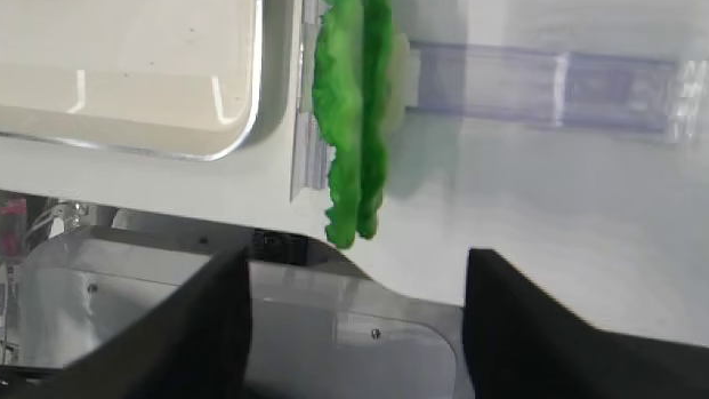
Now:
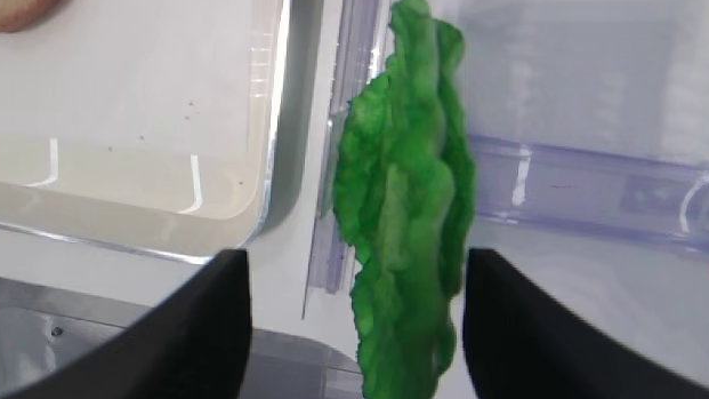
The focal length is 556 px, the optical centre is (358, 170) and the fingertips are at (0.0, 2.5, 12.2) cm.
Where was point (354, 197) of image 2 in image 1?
[328, 97]
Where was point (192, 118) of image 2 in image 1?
[193, 42]
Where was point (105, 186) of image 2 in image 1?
[125, 109]
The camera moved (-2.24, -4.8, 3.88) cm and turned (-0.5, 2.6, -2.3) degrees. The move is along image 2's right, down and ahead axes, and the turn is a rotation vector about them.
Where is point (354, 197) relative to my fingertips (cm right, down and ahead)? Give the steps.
Same point in image 1: (328, 97)
Lens distortion: small
Without the rotation = (328, 97) rotated by (0.5, -2.6, 2.3) degrees = (306, 90)
Disparity in y = 90 - 197 = -107 px
Pixels from centre = 90 - 170 = -80 px
Depth = (focal length × move down - pixels from centre × move ahead) / disparity = (556 × (-4.8) - (-80) × 3.88) / (-107) = (-2668.8 - (-310.4)) / (-107) = -2358.4 / (-107) = 22.0 cm
Right of the camera = (x - centre x) × depth / focal length = (354 - 358) × 22.0 / 556 = -0.2 cm
Down from the camera = (y - centre y) × depth / focal length = (197 - 170) × 22.0 / 556 = 1.1 cm
From the fingertips = (right, down, depth) - fingertips = (-0.2, 1.1, 22.0) - (0.0, 2.5, 12.2) = (-0.2, -1.4, 9.8) cm
Is that point where the fingertips would close? no
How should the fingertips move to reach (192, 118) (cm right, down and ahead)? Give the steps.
Same point in image 1: (193, 42)
Lens distortion: small
Without the rotation = (193, 42) rotated by (0.5, -2.6, 2.3) degrees = (170, 28)
Disparity in y = 28 - 118 = -90 px
Pixels from centre = 28 - 170 = -142 px
Depth = (focal length × move down - pixels from centre × move ahead) / disparity = (556 × (-4.8) - (-142) × 3.88) / (-90) = (-2668.8 - (-550.96)) / (-90) = -2117.84 / (-90) = 23.5 cm
Right of the camera = (x - centre x) × depth / focal length = (192 - 358) × 23.5 / 556 = -7.0 cm
Down from the camera = (y - centre y) × depth / focal length = (118 - 170) × 23.5 / 556 = -2.2 cm
From the fingertips = (right, down, depth) - fingertips = (-7.0, -2.2, 23.5) - (0.0, 2.5, 12.2) = (-7.0, -4.7, 11.3) cm
Is that point where the fingertips would close? no
